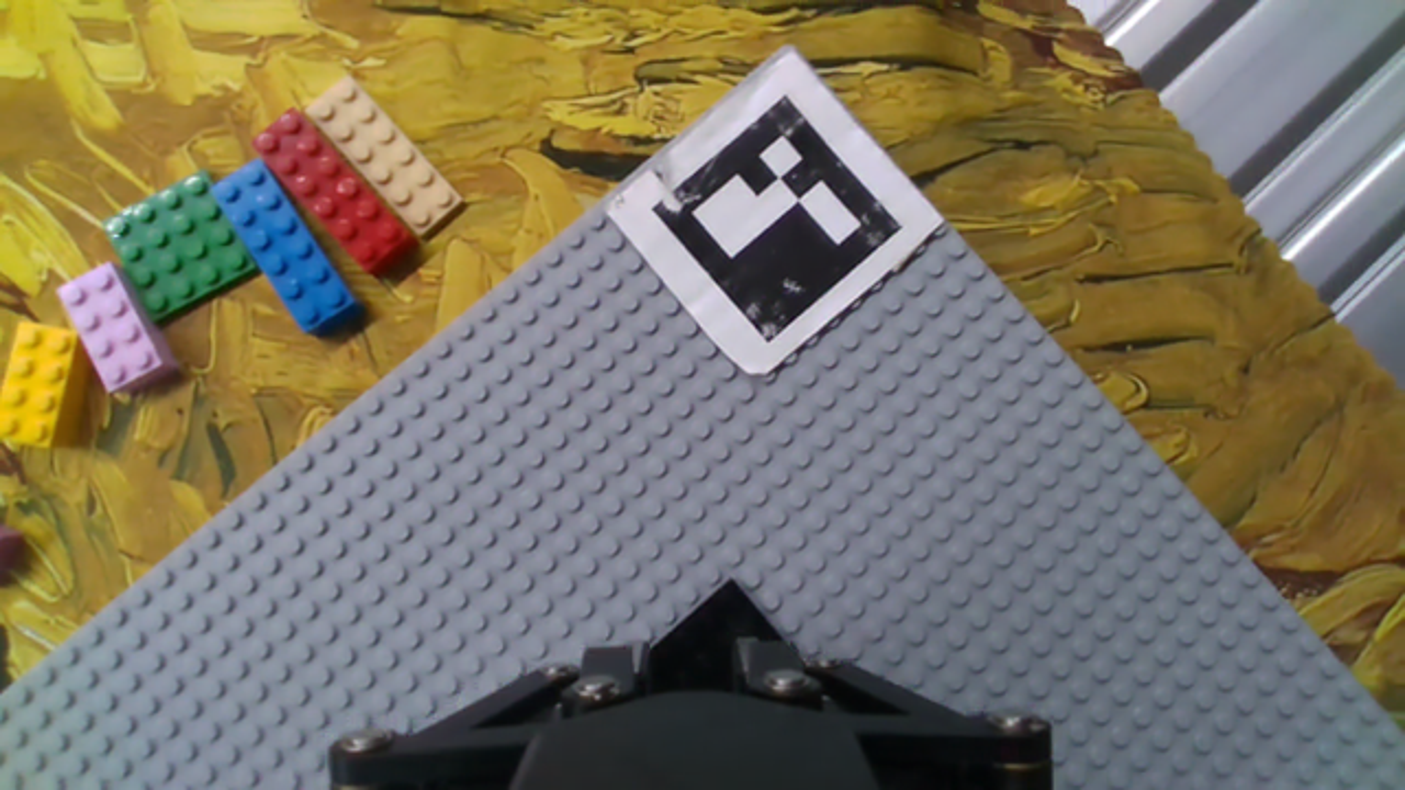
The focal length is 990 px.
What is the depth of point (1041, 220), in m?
0.284
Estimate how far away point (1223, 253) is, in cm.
28.5
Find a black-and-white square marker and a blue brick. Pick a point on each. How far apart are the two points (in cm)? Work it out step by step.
Black-and-white square marker: pixel (773, 211), depth ≈ 28.1 cm
Blue brick: pixel (310, 286), depth ≈ 27.1 cm
Offset across the image ≈ 12.9 cm
Depth offset = 28.1 − 27.1 = 1.0 cm
Straight-line distance = √(offset across the image² + depth offset²) = √(12.9² + 1.0²) = 12.9 cm
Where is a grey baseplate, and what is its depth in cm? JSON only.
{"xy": [567, 475], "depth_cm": 27.5}
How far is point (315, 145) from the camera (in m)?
0.272
